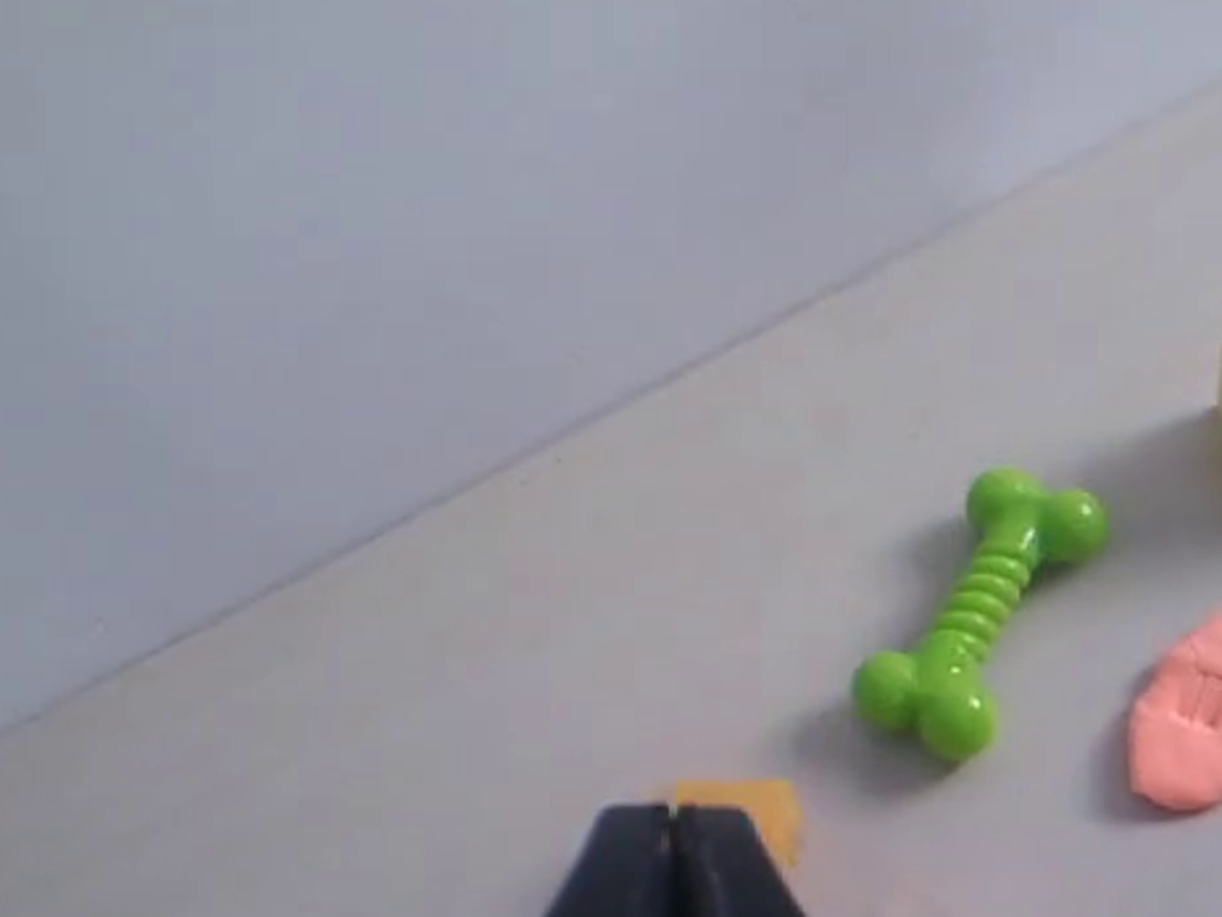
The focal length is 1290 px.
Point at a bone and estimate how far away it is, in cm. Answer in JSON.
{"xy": [981, 612], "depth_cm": 51.5}
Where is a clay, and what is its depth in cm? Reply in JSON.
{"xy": [1199, 712], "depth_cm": 48.4}
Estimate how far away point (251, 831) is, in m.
0.576
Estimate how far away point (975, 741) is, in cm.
48.8
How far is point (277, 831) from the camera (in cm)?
57.3
